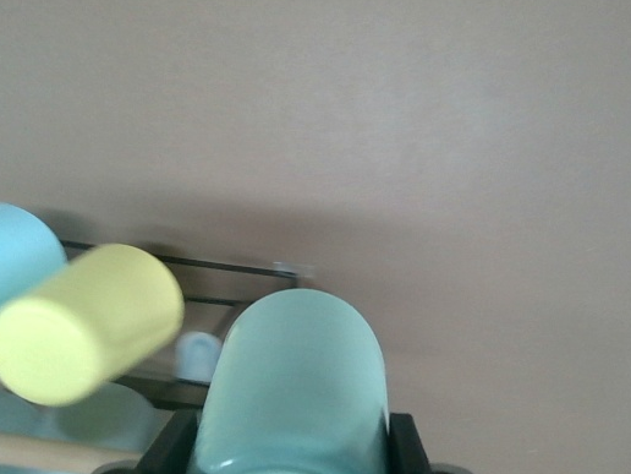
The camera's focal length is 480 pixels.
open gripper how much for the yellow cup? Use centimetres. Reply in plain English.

Somewhere near 6.0 centimetres.

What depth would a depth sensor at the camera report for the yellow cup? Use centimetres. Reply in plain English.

About 22.2 centimetres from the camera.

